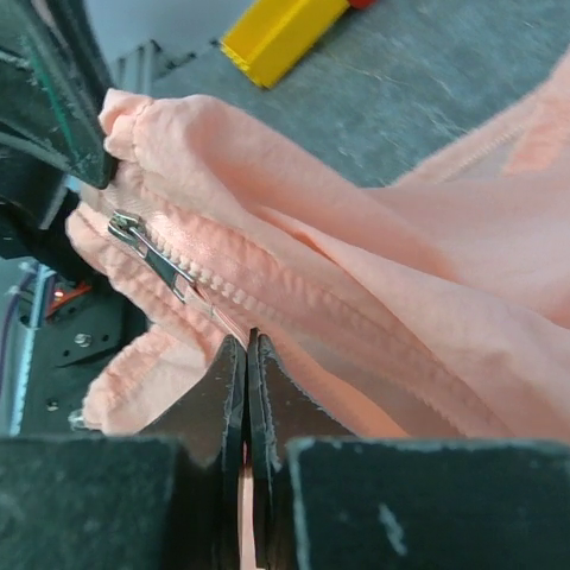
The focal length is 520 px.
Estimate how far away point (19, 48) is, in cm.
13.6
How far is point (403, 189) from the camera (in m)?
0.31
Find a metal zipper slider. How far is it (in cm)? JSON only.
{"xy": [125, 222], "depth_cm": 15.3}
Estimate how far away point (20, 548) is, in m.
0.03
